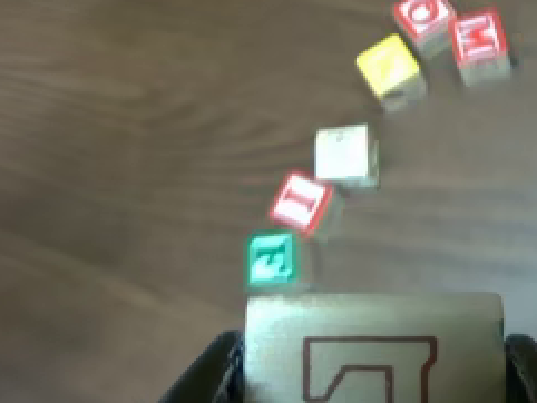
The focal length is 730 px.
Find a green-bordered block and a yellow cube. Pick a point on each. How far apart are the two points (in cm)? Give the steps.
Green-bordered block: at (279, 261), depth: about 39.8 cm
Yellow cube: at (388, 65), depth: about 42.7 cm
Gap across the image: about 12.5 cm
Depth gap = 42.7 - 39.8 = 2.9 cm
Distance = sqrt(gap across the image^2 + depth gap^2) = sqrt(12.5^2 + 2.9^2) = 12.8 cm
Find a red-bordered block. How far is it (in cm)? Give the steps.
Position in the image: (422, 12)
Opposite edges: (405, 37), (451, 5)
Size in pixels = sqrt((451 - 405)^2 + (37 - 5)^2) = 56 px
Physical size: about 3.4 cm
Depth = focal length * physical size / size in pixels = 730 * 3.4 / 56 = 44.3 cm
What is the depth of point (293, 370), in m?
0.09
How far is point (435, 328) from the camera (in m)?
0.09
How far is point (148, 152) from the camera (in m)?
0.48
